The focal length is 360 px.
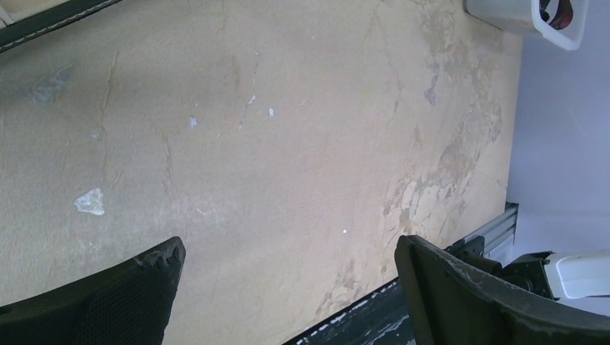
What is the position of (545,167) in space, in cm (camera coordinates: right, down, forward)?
(50.8, -1.2, 73.6)

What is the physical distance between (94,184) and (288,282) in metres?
0.20

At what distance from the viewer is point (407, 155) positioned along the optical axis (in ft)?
1.52

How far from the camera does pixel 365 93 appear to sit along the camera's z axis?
389mm

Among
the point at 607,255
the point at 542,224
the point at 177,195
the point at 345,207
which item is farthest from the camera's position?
the point at 542,224

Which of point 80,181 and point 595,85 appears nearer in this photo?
point 80,181

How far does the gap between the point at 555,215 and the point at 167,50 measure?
2.670ft

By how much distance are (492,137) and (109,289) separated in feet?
2.29

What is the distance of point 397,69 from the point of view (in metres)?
0.42

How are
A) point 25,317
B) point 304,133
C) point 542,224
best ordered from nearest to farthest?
point 25,317 < point 304,133 < point 542,224

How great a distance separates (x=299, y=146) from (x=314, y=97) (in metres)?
0.05

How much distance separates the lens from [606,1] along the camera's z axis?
625mm

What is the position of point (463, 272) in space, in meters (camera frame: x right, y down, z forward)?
(0.046, 0.029, 0.101)

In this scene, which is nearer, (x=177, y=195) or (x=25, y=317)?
(x=25, y=317)

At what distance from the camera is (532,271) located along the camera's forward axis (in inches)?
19.68

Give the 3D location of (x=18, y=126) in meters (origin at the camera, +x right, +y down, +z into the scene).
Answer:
(-0.154, -0.025, 0.197)

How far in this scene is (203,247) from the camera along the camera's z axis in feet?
0.93

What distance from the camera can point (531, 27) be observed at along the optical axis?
1.500 feet

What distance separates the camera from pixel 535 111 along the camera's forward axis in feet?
2.40

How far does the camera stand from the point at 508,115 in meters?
0.70

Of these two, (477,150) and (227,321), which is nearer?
(227,321)

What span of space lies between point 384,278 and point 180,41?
1.223ft

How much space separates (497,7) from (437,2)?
0.08 meters
